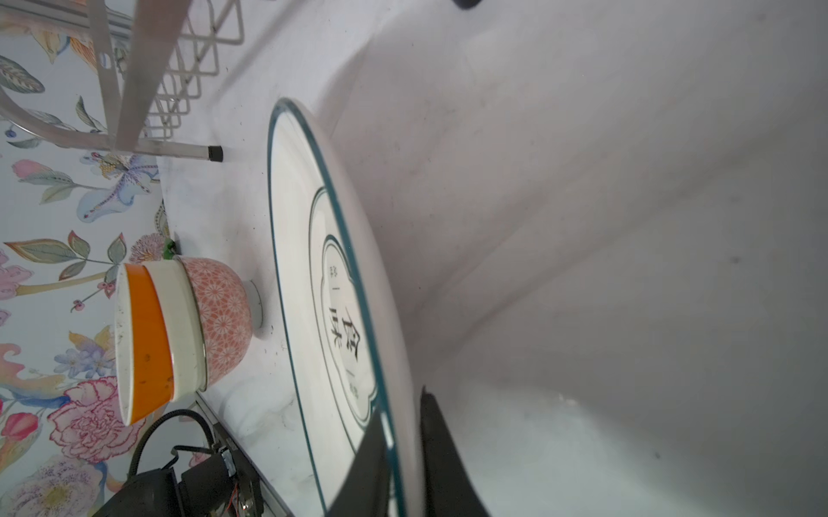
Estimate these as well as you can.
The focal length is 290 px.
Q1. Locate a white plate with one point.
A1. [304, 268]

